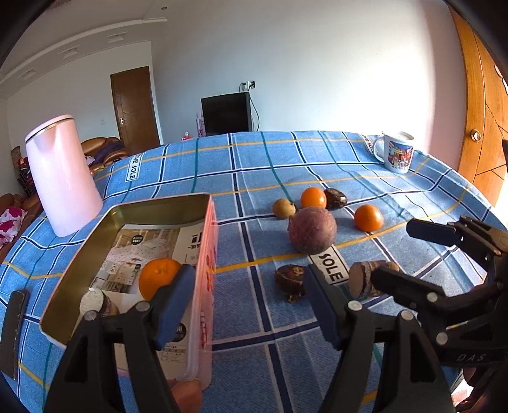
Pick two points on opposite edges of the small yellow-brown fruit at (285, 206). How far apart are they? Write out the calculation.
Actual size ≈ 2.7 cm
Edges: (274, 213), (292, 203)
Size in pixels = √((292 − 274)² + (213 − 203)²) = 21 px
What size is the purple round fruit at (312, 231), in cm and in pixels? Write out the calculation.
Actual size ≈ 4.6 cm
Edges: (309, 207), (316, 254)
Size in pixels = √((316 − 309)² + (254 − 207)²) = 48 px
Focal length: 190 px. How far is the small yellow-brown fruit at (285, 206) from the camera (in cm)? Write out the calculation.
Depth = focal length × actual size ÷ size in pixels = 190 × 2.7 ÷ 21 = 24.4 cm
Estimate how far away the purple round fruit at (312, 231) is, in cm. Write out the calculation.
Depth = focal length × actual size ÷ size in pixels = 190 × 4.6 ÷ 48 = 18.2 cm
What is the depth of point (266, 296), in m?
0.157
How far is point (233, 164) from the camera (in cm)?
39.0
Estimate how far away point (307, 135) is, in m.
0.439
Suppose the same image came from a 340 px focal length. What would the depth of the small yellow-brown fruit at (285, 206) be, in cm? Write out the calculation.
Depth = focal length × actual size ÷ size in pixels = 340 × 2.7 ÷ 21 = 43.7 cm
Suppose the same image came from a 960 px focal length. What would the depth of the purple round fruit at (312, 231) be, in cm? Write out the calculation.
Depth = focal length × actual size ÷ size in pixels = 960 × 4.6 ÷ 48 = 92.0 cm
